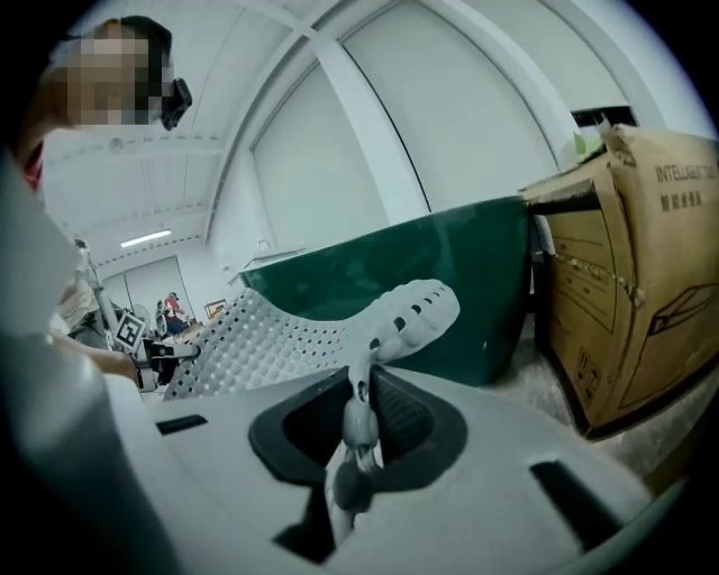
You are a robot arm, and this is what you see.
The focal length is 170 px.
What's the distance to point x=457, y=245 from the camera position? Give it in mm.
Approximately 299 millimeters.
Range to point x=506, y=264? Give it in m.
It's 0.292 meters away.
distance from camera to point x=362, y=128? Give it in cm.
Approximately 85.0 centimeters.
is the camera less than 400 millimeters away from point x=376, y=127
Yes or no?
No
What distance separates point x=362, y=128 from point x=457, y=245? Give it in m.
That's roughly 1.078 meters.
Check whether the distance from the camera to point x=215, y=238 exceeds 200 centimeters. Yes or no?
Yes
